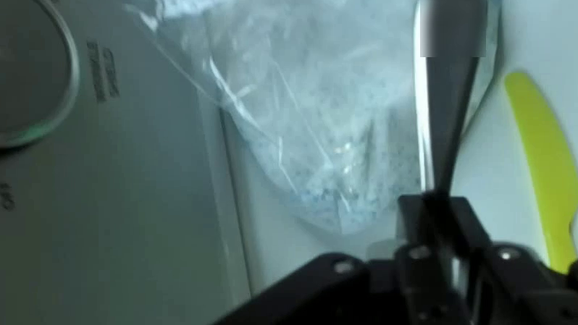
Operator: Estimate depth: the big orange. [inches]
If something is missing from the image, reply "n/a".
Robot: n/a
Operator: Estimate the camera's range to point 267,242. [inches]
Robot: 11.8 in.
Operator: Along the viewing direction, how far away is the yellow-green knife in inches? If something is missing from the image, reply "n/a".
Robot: 10.2 in.
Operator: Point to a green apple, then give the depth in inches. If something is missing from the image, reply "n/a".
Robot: n/a
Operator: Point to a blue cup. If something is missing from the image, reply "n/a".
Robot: n/a
